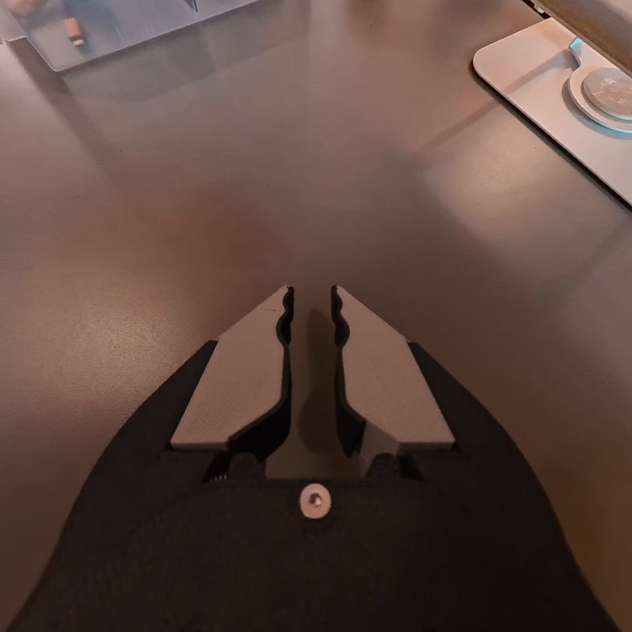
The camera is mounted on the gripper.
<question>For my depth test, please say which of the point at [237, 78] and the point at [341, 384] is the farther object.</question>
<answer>the point at [237, 78]</answer>
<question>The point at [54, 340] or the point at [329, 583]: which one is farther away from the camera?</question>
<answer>the point at [54, 340]</answer>
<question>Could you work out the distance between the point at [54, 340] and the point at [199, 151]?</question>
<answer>160mm</answer>
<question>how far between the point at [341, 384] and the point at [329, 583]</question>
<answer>43mm</answer>
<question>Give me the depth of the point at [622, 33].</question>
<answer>146mm</answer>
